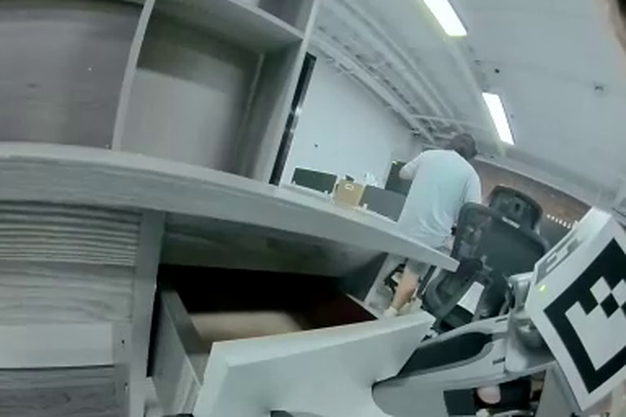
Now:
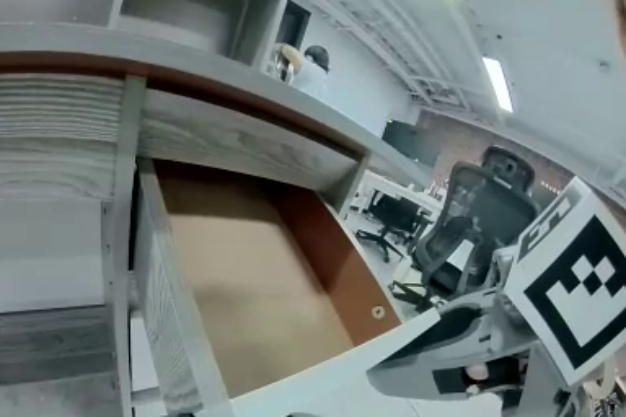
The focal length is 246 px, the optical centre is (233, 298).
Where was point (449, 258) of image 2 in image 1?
[459, 301]
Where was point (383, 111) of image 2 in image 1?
[387, 152]
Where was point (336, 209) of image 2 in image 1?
[362, 298]
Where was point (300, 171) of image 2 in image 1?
[327, 264]
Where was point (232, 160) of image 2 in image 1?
[258, 263]
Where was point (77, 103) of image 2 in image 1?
[86, 224]
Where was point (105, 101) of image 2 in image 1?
[119, 222]
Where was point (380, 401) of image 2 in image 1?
out of view
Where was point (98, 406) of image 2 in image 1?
out of view
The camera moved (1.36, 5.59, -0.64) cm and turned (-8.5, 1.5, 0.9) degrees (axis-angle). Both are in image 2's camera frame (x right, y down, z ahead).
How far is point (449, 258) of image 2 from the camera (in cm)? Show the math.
Same point in image 1: (459, 301)
Lens distortion: too large to triangulate
Depth by eye: about 107.3 cm
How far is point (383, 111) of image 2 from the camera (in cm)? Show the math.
Same point in image 1: (387, 152)
Lens distortion: too large to triangulate
Depth by eye: about 337.9 cm
